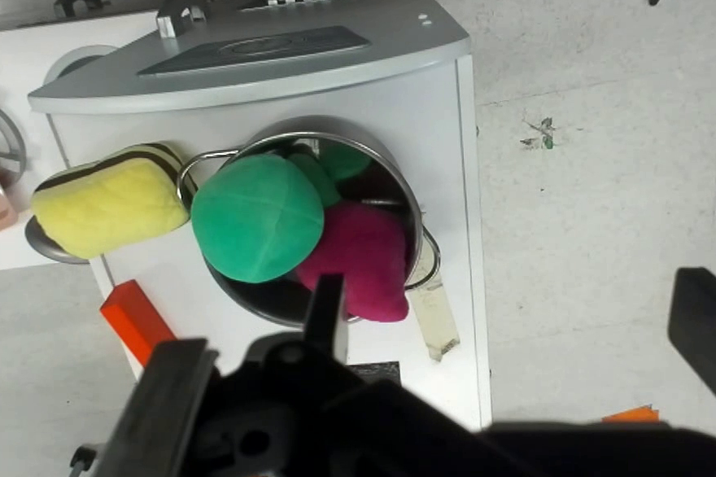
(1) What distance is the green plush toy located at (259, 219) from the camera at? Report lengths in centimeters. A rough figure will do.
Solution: approx. 27 cm
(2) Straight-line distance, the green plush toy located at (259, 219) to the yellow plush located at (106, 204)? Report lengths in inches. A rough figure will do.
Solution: approx. 4 in
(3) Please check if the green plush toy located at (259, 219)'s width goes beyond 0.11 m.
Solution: no
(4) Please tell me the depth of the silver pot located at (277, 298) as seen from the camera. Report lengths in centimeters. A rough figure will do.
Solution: approx. 35 cm
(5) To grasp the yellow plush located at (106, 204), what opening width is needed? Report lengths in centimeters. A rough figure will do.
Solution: approx. 5 cm
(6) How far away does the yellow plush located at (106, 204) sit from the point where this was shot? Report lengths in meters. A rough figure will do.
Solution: approx. 0.32 m
